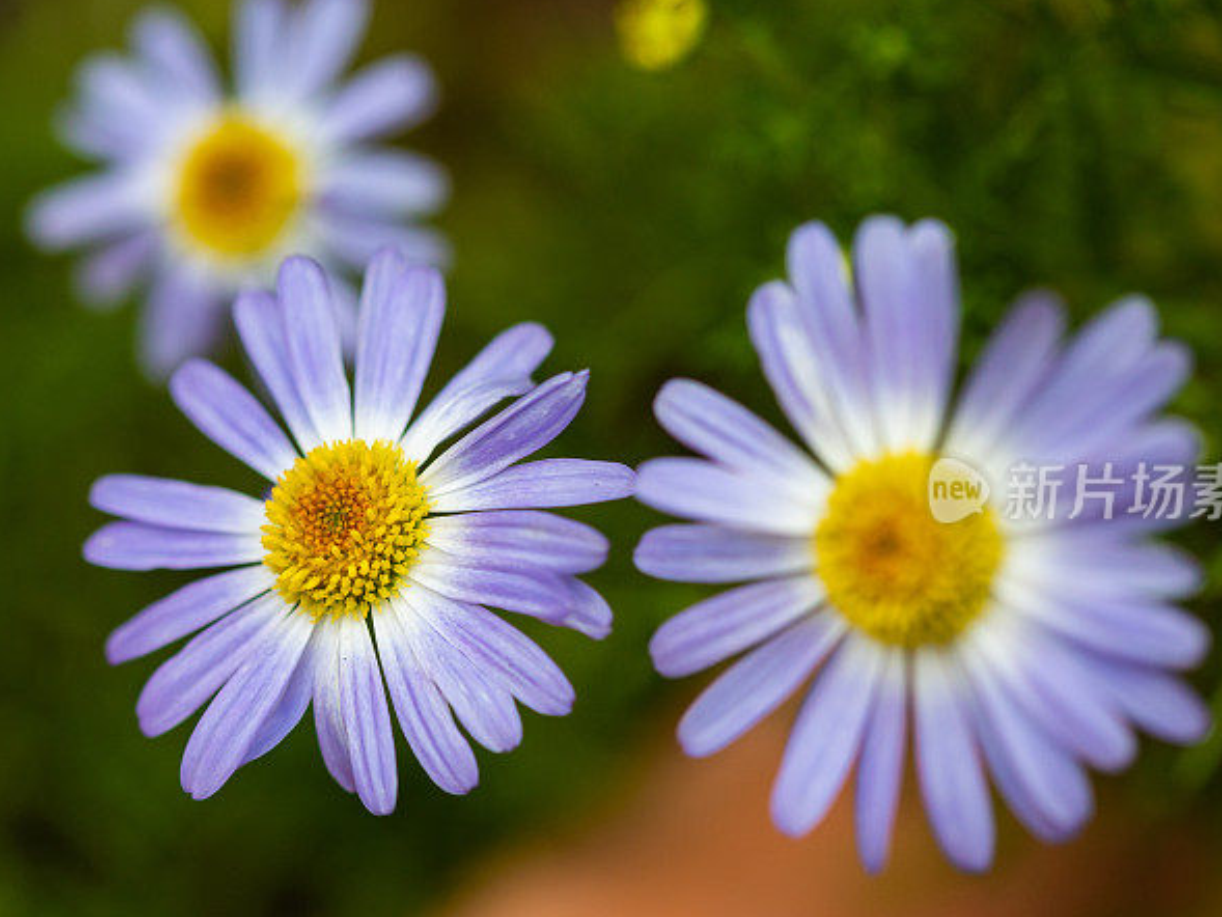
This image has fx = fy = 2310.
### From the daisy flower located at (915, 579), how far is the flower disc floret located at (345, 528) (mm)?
28 millimetres

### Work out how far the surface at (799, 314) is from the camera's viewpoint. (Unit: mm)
107 millimetres

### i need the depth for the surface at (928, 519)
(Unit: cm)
11.1 centimetres

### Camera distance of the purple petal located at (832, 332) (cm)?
10.7 centimetres

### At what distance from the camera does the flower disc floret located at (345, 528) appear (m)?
0.115 metres

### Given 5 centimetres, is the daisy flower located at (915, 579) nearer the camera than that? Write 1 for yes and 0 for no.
0

